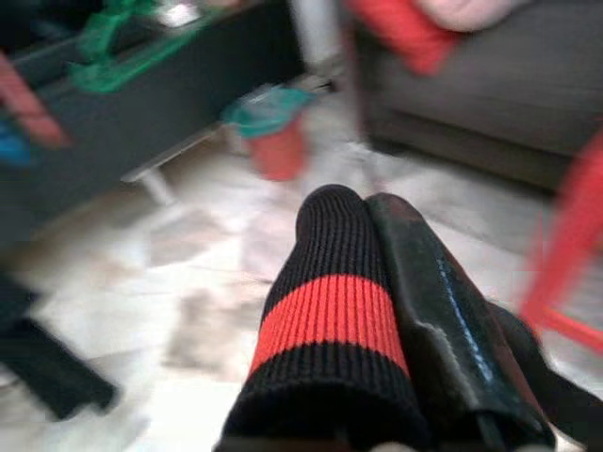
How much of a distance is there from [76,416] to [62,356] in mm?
296

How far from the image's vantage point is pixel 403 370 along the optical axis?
7.7 centimetres

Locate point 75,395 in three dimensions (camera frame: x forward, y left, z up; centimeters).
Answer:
(77.0, 45.8, -35.1)

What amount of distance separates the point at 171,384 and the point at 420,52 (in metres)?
1.02

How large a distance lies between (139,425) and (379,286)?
3.218ft

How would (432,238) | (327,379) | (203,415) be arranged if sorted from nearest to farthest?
(327,379) → (432,238) → (203,415)

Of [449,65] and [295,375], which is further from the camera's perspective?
[449,65]

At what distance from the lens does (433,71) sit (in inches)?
38.52

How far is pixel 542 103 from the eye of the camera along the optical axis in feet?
2.82

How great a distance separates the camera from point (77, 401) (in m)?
0.79

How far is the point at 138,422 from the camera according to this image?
33.95 inches

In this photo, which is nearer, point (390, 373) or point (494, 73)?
point (390, 373)

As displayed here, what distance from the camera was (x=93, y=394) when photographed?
0.77 m

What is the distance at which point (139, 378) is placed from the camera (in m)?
0.94

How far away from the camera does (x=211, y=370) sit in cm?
91.6

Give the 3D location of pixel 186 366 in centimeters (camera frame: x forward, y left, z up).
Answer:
(93.7, 28.6, -35.4)

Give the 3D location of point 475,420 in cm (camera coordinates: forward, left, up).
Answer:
(7.2, -3.3, -3.7)

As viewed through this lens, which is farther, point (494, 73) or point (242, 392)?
point (494, 73)

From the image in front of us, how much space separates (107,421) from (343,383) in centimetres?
102.6

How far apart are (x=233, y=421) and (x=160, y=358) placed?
1.01 m

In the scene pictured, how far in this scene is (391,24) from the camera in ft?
3.12

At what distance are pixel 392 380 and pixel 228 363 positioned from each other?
922mm

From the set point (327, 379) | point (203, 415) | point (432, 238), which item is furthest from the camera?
point (203, 415)
